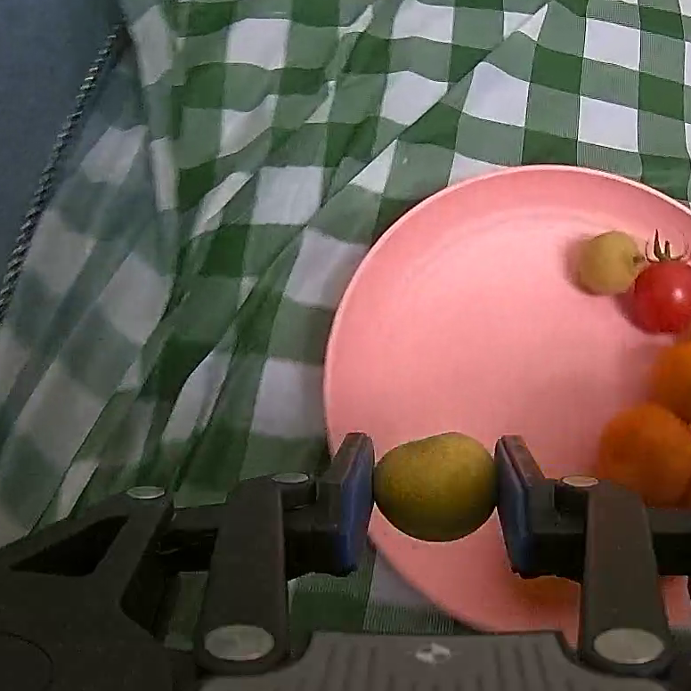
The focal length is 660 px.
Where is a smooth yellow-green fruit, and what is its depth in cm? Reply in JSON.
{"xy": [437, 488], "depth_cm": 12.6}
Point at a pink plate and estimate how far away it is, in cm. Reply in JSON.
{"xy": [462, 323], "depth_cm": 27.1}
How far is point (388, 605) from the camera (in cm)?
22.5
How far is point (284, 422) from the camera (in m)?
0.252
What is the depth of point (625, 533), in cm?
8.3
